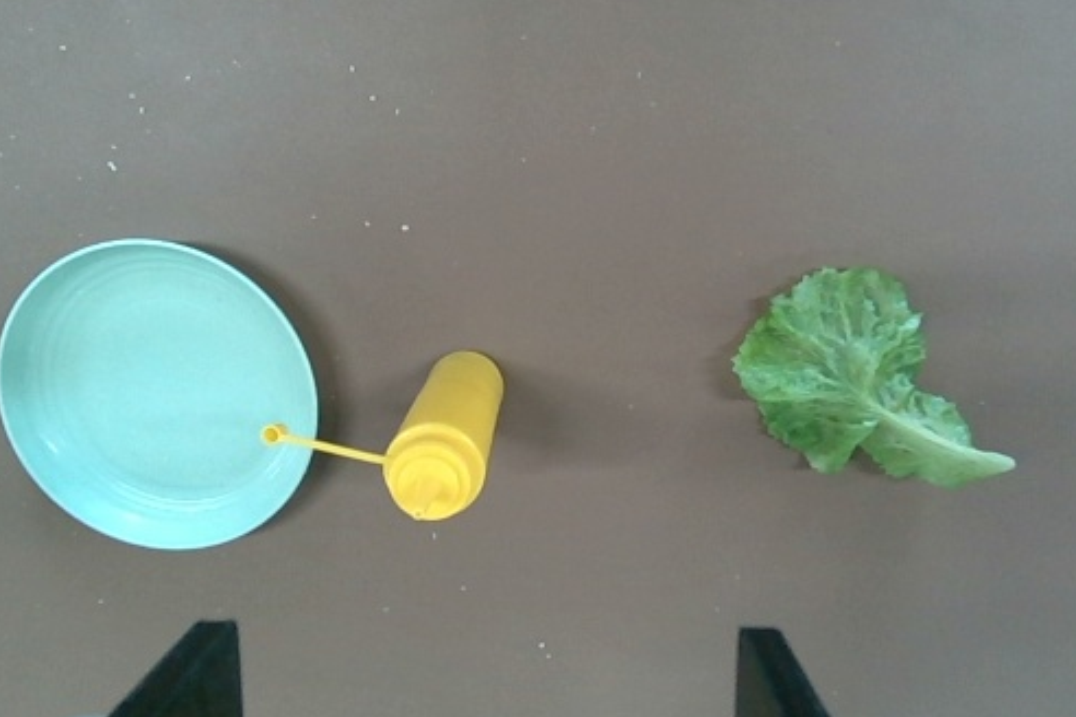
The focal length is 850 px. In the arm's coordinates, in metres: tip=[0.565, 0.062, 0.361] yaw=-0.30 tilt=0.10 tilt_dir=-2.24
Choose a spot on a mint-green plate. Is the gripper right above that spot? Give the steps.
Mint-green plate: pixel (145, 357)
Where the gripper would land: (549, 312)
Error right in the picture ≈ -0.255 m
Error up in the picture ≈ -0.026 m
Picture right, in the arm's axes = (cos(yaw), sin(yaw)) = (cos(-0.30), sin(-0.30)) = (0.955, -0.296)
Picture up, in the arm's axes = (-sin(yaw), cos(yaw)) = (0.296, 0.955)
Move = error right · picture right + error up · picture up = -0.255 · (0.955, -0.296) + (-0.026) · (0.296, 0.955) = (-0.251, 0.051) m
Target = tip + move = (0.565, 0.062) + (-0.251, 0.051) = (0.314, 0.113) m
Length of the move = √((-0.251)² + 0.051²) = 0.256 m
Lined up (within 0.02 m)? 0.256 ≥ 0.02, so no
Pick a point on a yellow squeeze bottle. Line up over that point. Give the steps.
Yellow squeeze bottle: pixel (438, 455)
Where the gripper would land: (549, 312)
Error right in the picture ≈ -0.046 m
Error up in the picture ≈ -0.038 m
Picture right, in the arm's axes = (cos(yaw), sin(yaw)) = (cos(-0.30), sin(-0.30)) = (0.955, -0.296)
Picture up, in the arm's axes = (-sin(yaw), cos(yaw)) = (0.296, 0.955)
Move = error right · picture right + error up · picture up = -0.046 · (0.955, -0.296) + (-0.038) · (0.296, 0.955) = (-0.055, -0.023) m
Target = tip + move = (0.565, 0.062) + (-0.055, -0.023) = (0.510, 0.039) m
Length of the move = √((-0.055)² + (-0.023)²) = 0.060 m
Already lined up (within 0.02 m)? 0.060 ≥ 0.02, so no
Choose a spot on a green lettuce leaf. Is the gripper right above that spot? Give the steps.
Green lettuce leaf: pixel (832, 361)
Where the gripper would land: (549, 312)
Error right in the picture ≈ 0.169 m
Error up in the picture ≈ -0.027 m
Picture right, in the arm's axes = (cos(yaw), sin(yaw)) = (cos(-0.30), sin(-0.30)) = (0.955, -0.296)
Picture up, in the arm's axes = (-sin(yaw), cos(yaw)) = (0.296, 0.955)
Move = error right · picture right + error up · picture up = 0.169 · (0.955, -0.296) + (-0.027) · (0.296, 0.955) = (0.153, -0.076) m
Target = tip + move = (0.565, 0.062) + (0.153, -0.076) = (0.718, -0.014) m
Length of the move = √(0.153² + (-0.076)²) = 0.171 m
Lined up (within 0.02 m)? 0.171 ≥ 0.02, so no
